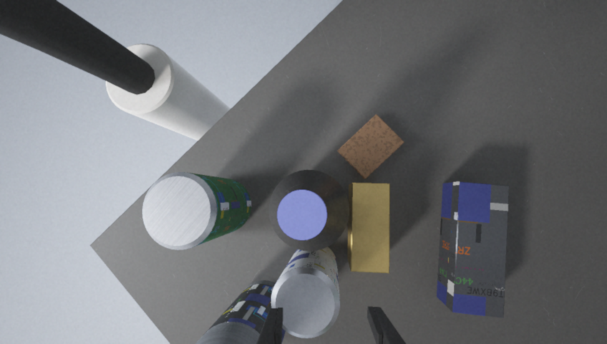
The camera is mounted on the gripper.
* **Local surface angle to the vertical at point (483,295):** 90°
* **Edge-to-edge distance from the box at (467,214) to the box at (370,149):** 6.5 centimetres
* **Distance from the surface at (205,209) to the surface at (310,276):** 10.1 centimetres
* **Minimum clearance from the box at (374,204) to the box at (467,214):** 6.6 centimetres
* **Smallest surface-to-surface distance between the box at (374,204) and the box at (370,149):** 0.7 centimetres
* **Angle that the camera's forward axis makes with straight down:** 7°
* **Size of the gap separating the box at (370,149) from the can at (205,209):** 11.9 centimetres
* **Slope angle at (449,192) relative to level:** 90°
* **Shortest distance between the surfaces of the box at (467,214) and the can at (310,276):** 11.4 centimetres
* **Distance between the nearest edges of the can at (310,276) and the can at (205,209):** 6.9 centimetres
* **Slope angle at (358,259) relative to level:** 0°
